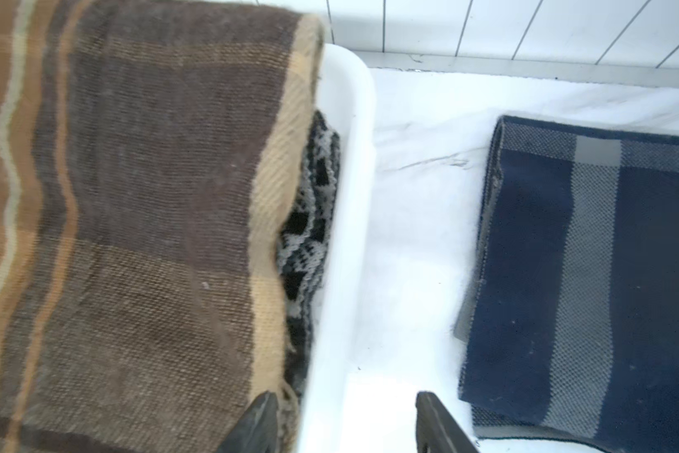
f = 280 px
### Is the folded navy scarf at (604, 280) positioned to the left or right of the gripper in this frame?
right

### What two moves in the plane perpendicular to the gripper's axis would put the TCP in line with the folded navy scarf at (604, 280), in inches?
right 7.1 in / down 0.8 in

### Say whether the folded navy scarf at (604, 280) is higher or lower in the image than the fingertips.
higher

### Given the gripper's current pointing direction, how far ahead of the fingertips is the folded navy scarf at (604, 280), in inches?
4.2 in

